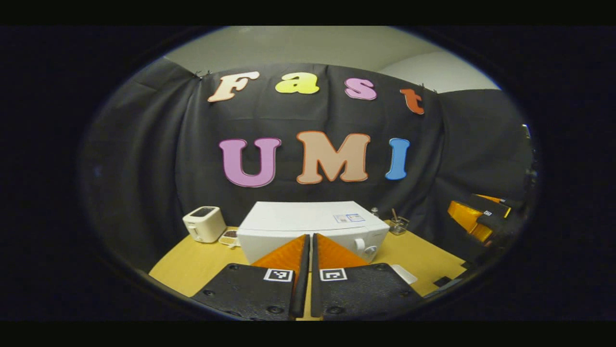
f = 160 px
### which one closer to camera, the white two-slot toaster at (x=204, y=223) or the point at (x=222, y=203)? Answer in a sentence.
Checking the white two-slot toaster at (x=204, y=223) against the point at (x=222, y=203), the one with less depth is the white two-slot toaster at (x=204, y=223).

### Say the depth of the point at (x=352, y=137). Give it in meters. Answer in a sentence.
The image puts the point at (x=352, y=137) at a depth of 0.675 m.

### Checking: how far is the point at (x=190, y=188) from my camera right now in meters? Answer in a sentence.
The image puts the point at (x=190, y=188) at a depth of 0.635 m.

